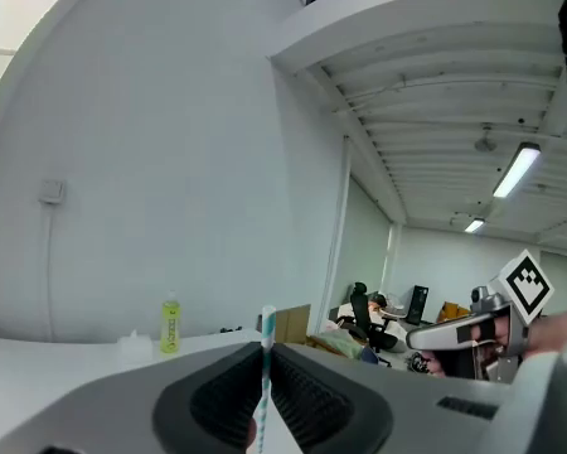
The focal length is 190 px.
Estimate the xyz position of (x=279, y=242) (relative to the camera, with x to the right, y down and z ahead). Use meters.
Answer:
(-0.028, 0.100, 1.212)

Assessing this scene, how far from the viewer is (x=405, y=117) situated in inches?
65.23

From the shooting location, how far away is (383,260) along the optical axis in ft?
15.22

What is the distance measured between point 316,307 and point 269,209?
1.10 metres

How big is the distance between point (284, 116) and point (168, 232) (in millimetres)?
1010

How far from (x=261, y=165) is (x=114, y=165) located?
0.73 meters

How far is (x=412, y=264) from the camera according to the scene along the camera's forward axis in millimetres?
4536

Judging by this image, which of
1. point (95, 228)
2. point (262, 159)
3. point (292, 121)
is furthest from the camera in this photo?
point (292, 121)

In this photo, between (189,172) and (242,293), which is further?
(242,293)

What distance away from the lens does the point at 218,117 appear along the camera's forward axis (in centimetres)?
84.0

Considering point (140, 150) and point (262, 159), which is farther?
point (262, 159)

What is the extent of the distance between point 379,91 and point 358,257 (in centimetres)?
231.4

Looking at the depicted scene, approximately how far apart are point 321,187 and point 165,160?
1204mm

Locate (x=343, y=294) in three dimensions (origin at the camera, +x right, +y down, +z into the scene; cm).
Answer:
(90.7, 98.5, 266.4)

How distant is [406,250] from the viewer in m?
4.70

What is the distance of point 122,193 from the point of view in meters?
0.56

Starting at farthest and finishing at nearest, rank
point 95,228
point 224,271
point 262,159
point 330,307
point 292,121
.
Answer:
1. point 330,307
2. point 292,121
3. point 262,159
4. point 224,271
5. point 95,228

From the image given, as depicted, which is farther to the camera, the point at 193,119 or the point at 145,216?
the point at 193,119

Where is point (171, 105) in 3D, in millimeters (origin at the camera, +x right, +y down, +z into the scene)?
(-452, -530, 666)

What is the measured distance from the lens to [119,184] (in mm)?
545

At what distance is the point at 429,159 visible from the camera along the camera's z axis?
2213 mm

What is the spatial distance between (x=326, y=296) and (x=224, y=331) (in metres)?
1.15

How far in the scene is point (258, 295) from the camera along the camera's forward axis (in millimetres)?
1101
